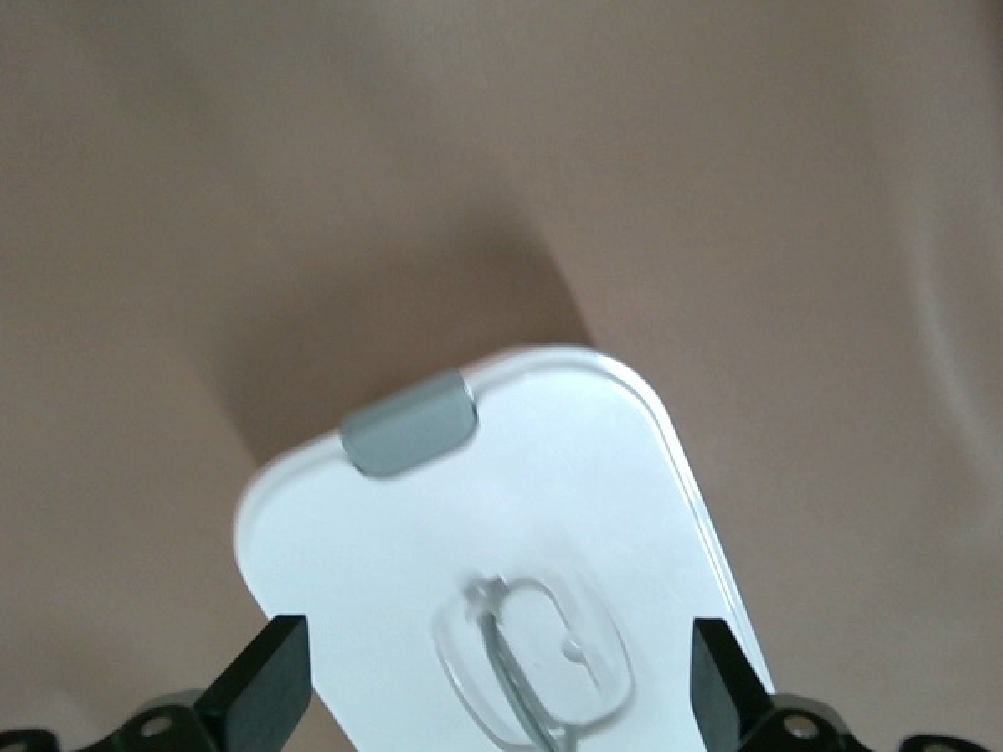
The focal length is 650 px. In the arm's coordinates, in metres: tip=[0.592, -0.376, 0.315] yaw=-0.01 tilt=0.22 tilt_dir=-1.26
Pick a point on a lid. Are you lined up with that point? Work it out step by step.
Lid: at (496, 551)
Going straight down, the gripper lands at: (496, 438)
Gap right in the picture ≈ -0.002 m
Gap up in the picture ≈ -0.063 m
Picture right, in the arm's axes = (cos(yaw), sin(yaw)) = (cos(-0.01), sin(-0.01)) = (1.000, -0.010)
Picture up, in the arm's axes = (-sin(yaw), cos(yaw)) = (0.010, 1.000)
Move = gap right · picture right + gap up · picture up = -0.002 · (1.000, -0.010) + (-0.063) · (0.010, 1.000) = (-0.003, -0.063) m
Target = tip + move = (0.592, -0.376) + (-0.003, -0.063) = (0.589, -0.439) m
Length of the move = √((-0.003)² + (-0.063)²) = 0.063 m
Lined up (within 0.02 m)? 0.063 ≥ 0.02, so no
